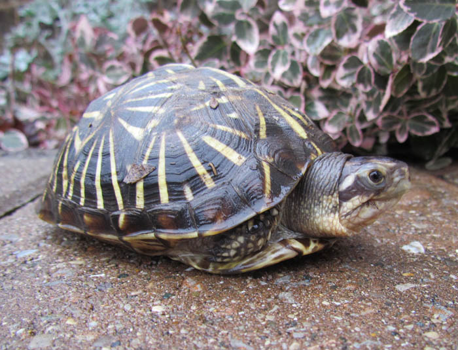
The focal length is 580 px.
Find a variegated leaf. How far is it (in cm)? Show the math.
Pixel: (347, 27)
Edges: (345, 46), (349, 7)
Span in the image = sqrt((349 - 345)**2 + (46 - 7)**2) = 39 px
True span ~ 2.3 cm
Distance = focal length * true span / span in the image = 580 * 2.3 / 39 = 34.2 cm
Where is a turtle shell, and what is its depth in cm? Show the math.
Pixel: (178, 158)
Edges: (44, 192), (314, 127)
Span in the image = sqrt((314 - 44)**2 + (192 - 127)**2) = 278 px
True span ~ 12.3 cm
Distance = focal length * true span / span in the image = 580 * 12.3 / 278 = 25.7 cm
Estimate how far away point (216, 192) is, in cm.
24.3
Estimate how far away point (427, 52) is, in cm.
31.0
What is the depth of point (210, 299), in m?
0.240
